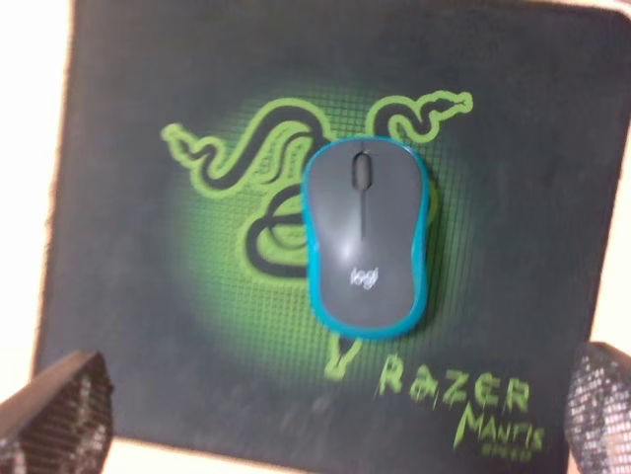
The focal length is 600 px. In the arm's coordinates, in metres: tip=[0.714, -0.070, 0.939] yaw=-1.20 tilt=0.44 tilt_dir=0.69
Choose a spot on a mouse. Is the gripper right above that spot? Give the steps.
Mouse: at (365, 187)
Spot straight below the gripper: (358, 310)
Offset right in the image ≈ 0.002 m
Offset up in the image ≈ 0.056 m
Image right, in the arm's axes = (cos(yaw), sin(yaw)) = (cos(-1.20), sin(-1.20)) = (0.362, -0.932)
Image up, in the arm's axes = (-sin(yaw), cos(yaw)) = (0.932, 0.362)
Move = offset right × image right + offset up × image up = 0.002 × (0.362, -0.932) + 0.056 × (0.932, 0.362) = (0.053, 0.018) m
Target = tip + move = (0.714, -0.070) + (0.053, 0.018) = (0.767, -0.052) m
Distance to move = √(0.053² + 0.018²) = 0.056 m
Lined up (within 0.02 m)? 0.056 ≥ 0.02, so no
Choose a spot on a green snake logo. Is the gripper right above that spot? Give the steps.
Green snake logo: at (288, 128)
Spot straight below the gripper: (358, 310)
Offset right in the image ≈ -0.037 m
Offset up in the image ≈ 0.089 m
Image right, in the arm's axes = (cos(yaw), sin(yaw)) = (cos(-1.20), sin(-1.20)) = (0.362, -0.932)
Image up, in the arm's axes = (-sin(yaw), cos(yaw)) = (0.932, 0.362)
Move = offset right × image right + offset up × image up = -0.037 × (0.362, -0.932) + 0.089 × (0.932, 0.362) = (0.070, 0.067) m
Target = tip + move = (0.714, -0.070) + (0.070, 0.067) = (0.784, -0.003) m
Distance to move = √(0.070² + 0.067²) = 0.097 m
Lined up (within 0.02 m)? 0.097 ≥ 0.02, so no
